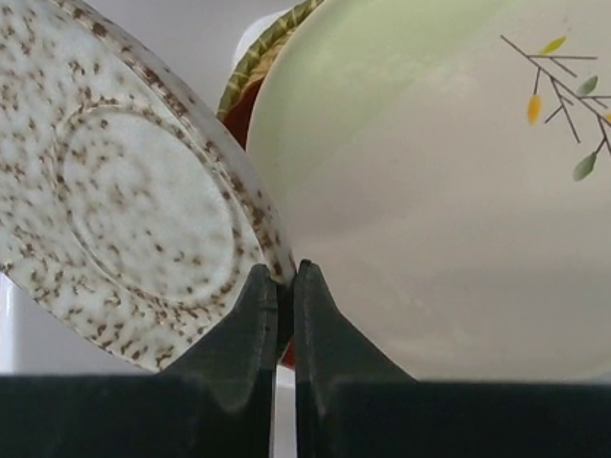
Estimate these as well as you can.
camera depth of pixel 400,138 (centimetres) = 26
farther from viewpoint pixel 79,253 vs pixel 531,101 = pixel 531,101
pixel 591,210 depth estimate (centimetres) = 23
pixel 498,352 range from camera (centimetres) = 23
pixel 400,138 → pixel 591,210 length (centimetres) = 8
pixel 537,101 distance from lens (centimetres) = 25
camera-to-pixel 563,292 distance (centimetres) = 23
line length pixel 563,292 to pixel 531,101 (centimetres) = 8
